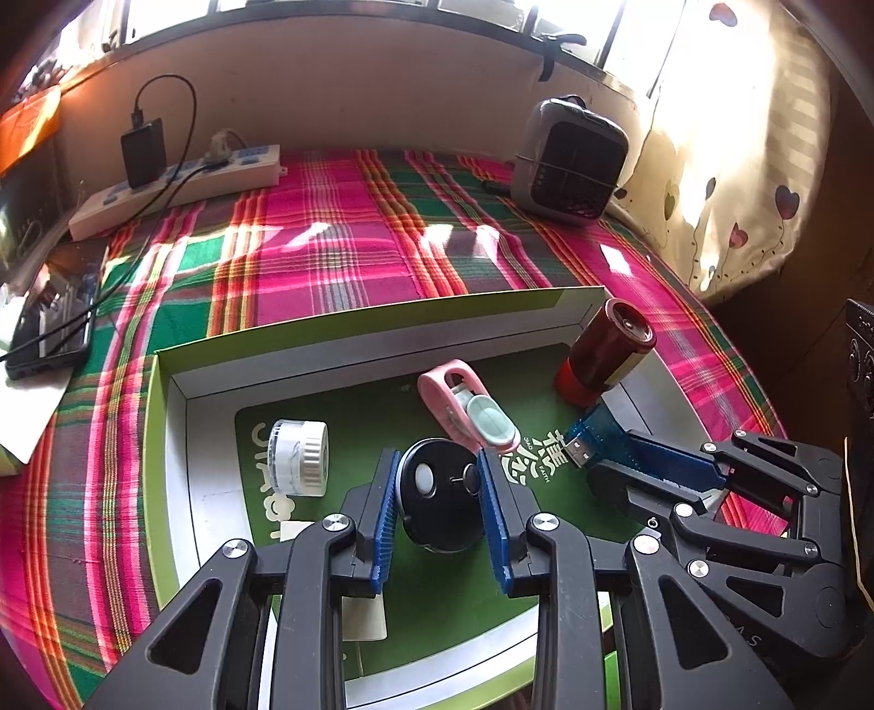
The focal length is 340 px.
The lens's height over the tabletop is 5.1 inches.
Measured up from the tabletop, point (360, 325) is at 1.1 inches.
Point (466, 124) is 2.0 inches above the tabletop.
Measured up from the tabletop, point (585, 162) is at 3.1 inches.
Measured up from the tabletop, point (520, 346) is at 0.0 inches.
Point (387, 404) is 0.0 inches above the tabletop.
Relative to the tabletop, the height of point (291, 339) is 1.0 inches.
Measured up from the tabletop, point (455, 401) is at 0.9 inches.
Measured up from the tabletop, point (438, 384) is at 0.9 inches.
